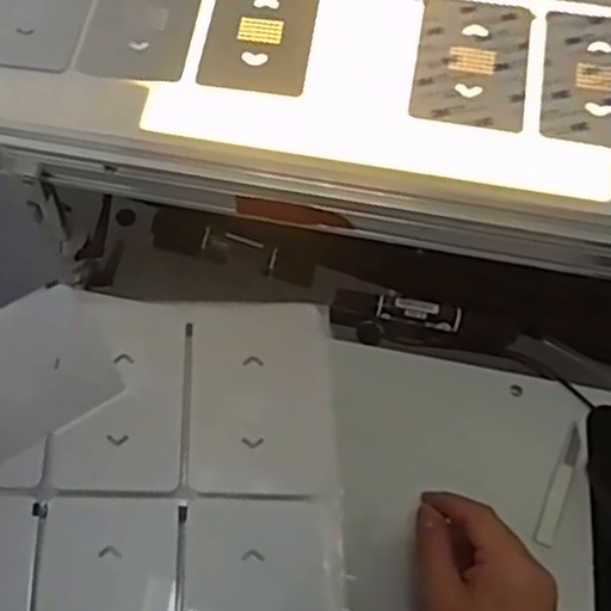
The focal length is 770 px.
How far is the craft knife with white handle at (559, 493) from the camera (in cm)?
54.7
